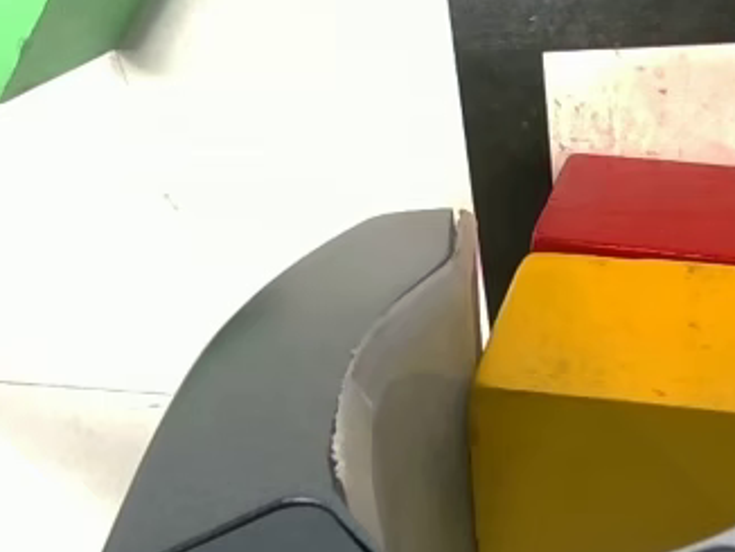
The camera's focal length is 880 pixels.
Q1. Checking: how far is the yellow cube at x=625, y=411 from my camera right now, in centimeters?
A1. about 11.0 centimeters

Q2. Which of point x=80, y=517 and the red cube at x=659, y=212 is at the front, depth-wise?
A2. the red cube at x=659, y=212

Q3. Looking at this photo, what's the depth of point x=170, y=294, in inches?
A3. about 9.4 inches

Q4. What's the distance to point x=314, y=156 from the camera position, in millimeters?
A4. about 202 millimeters

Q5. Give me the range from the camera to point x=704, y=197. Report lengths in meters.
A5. about 0.155 meters

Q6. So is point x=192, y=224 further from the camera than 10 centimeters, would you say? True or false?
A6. true

